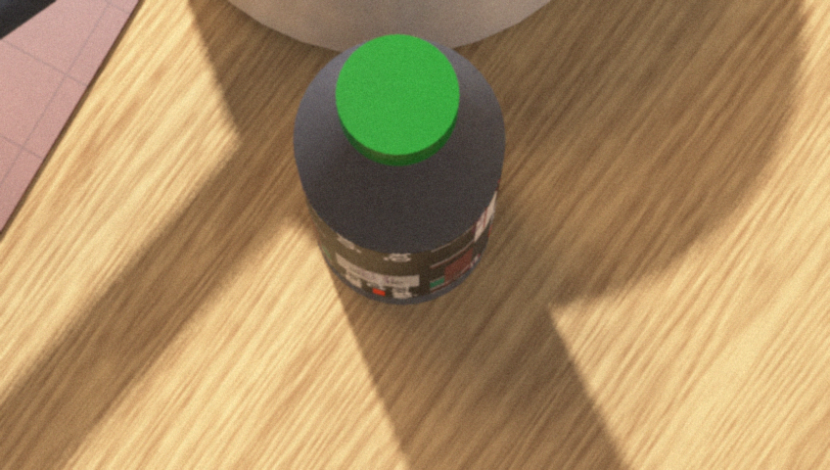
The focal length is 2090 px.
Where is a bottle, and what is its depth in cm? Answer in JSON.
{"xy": [400, 166], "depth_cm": 52.3}
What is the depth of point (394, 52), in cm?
50.9
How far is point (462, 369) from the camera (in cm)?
65.4
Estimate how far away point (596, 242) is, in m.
0.661
